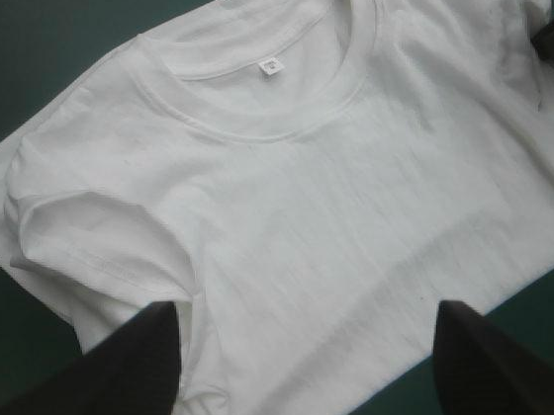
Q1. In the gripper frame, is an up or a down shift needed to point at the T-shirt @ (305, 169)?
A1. down

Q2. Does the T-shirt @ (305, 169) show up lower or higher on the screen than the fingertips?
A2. higher

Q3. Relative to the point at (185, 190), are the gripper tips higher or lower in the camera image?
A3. lower

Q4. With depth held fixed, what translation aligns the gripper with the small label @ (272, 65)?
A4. 2.5 centimetres left and 4.1 centimetres up

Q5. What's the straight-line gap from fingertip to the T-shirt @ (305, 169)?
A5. 24.6 centimetres

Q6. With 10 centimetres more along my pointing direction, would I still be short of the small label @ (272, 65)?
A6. yes

